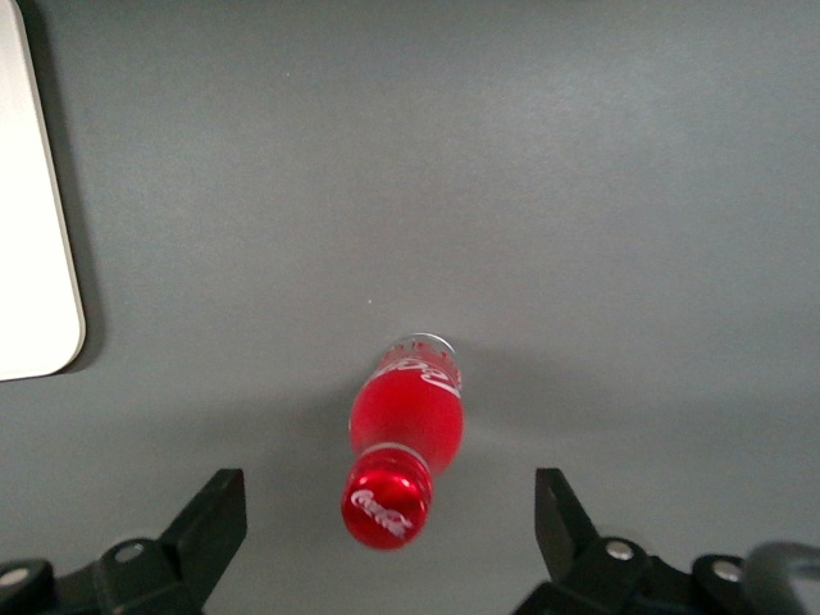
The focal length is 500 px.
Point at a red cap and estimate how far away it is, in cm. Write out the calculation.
Location: (388, 492)
Edge pixels: (372, 547), (401, 450)
Size in pixels = sqrt((401 - 372)^2 + (547 - 450)^2) = 101 px
Actual size: about 3.0 cm
Distance from the camera = focal length * actual size / size in pixels = 500 * 3.0 / 101 = 14.9 cm
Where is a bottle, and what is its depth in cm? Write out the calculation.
Location: (405, 417)
Edge pixels: (349, 435), (458, 446)
Size in pixels = sqrt((458 - 349)^2 + (446 - 435)^2) = 110 px
Actual size: about 4.6 cm
Distance from the camera = focal length * actual size / size in pixels = 500 * 4.6 / 110 = 20.9 cm
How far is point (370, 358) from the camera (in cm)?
32.8
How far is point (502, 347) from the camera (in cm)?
32.4
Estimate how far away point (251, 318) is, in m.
0.329
